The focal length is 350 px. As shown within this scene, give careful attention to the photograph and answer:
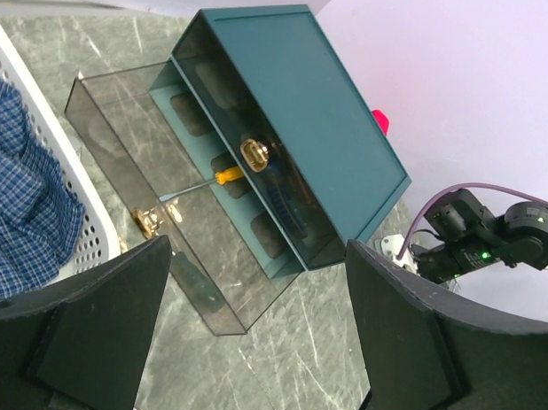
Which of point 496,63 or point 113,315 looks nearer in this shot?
point 113,315

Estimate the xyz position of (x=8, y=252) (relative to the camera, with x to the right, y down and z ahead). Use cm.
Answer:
(-23.5, 4.2, 30.2)

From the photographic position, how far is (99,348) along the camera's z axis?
0.089 m

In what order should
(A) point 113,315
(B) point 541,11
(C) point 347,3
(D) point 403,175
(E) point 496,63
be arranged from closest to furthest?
(A) point 113,315
(D) point 403,175
(B) point 541,11
(E) point 496,63
(C) point 347,3

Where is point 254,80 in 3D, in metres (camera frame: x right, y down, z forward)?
(-0.022, -0.143, 0.396)

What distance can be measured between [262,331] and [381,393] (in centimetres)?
40.2

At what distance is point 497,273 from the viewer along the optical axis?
0.848 metres

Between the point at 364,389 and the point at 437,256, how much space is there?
9.87 inches

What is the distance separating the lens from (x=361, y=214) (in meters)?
0.445

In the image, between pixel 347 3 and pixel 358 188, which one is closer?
pixel 358 188

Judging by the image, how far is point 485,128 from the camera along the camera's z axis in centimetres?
74.3

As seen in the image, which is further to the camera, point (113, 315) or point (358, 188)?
point (358, 188)

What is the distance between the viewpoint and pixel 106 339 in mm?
93

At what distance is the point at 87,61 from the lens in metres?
0.445

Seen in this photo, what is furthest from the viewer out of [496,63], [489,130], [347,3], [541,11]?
[347,3]

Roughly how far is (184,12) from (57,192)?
423 mm

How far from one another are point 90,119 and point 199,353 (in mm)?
299

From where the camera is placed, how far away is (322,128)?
0.454 m

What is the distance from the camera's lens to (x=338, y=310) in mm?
593

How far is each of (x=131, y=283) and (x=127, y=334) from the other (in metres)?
0.015

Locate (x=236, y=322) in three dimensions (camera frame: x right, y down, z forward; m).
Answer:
(-0.042, 0.130, 0.381)

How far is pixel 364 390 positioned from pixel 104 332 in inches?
23.10

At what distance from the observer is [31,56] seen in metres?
0.401
